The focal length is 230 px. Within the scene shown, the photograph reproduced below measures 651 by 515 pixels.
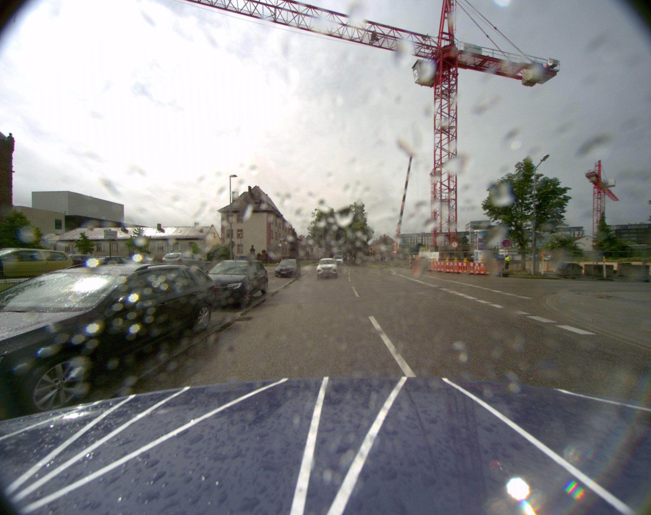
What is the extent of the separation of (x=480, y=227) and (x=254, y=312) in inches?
804

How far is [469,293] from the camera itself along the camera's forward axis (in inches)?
382

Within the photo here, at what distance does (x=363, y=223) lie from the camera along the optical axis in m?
64.2

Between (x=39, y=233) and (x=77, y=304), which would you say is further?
(x=39, y=233)

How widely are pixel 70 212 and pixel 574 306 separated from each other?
105861mm

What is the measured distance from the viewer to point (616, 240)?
3927 cm

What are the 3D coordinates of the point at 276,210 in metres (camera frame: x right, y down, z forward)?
(-12.74, -12.00, 59.97)

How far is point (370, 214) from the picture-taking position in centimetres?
6371

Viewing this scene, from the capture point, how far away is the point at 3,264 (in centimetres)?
883

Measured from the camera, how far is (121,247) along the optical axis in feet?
173

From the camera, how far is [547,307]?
23.1ft

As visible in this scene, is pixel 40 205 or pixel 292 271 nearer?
pixel 292 271

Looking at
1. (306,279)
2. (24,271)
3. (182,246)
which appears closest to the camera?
(24,271)

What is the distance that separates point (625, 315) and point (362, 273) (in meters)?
16.0

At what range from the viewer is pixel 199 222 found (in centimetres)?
5466

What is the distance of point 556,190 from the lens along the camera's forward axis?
17.3 m

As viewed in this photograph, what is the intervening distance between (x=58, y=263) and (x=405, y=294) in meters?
15.6

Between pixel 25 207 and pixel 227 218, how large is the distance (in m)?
48.6

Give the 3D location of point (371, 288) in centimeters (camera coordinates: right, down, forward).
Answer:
(229, 156, 1159)

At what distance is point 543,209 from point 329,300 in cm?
1980

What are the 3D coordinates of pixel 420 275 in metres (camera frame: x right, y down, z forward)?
(8.27, 1.55, 20.14)

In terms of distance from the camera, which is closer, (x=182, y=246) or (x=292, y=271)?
(x=292, y=271)

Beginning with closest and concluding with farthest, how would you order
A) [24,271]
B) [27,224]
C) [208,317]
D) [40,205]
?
[208,317], [24,271], [27,224], [40,205]
